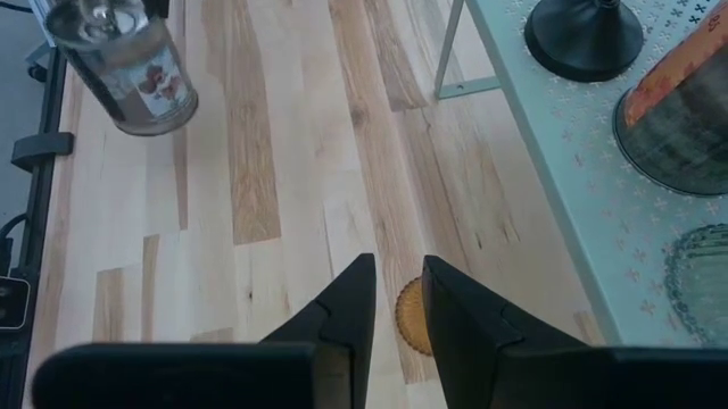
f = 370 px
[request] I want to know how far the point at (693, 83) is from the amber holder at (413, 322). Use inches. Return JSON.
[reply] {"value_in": 9.6}
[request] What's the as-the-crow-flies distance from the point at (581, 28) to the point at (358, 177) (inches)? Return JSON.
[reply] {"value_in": 8.6}
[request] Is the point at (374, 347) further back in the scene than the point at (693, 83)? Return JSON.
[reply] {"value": true}
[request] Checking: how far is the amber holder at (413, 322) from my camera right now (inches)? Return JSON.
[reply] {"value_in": 12.5}
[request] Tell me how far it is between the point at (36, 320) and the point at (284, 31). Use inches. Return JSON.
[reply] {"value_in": 15.4}
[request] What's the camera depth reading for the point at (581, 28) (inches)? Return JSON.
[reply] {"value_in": 8.3}
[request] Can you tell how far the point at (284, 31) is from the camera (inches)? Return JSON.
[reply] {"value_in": 17.5}
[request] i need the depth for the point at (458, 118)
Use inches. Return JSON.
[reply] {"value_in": 15.4}
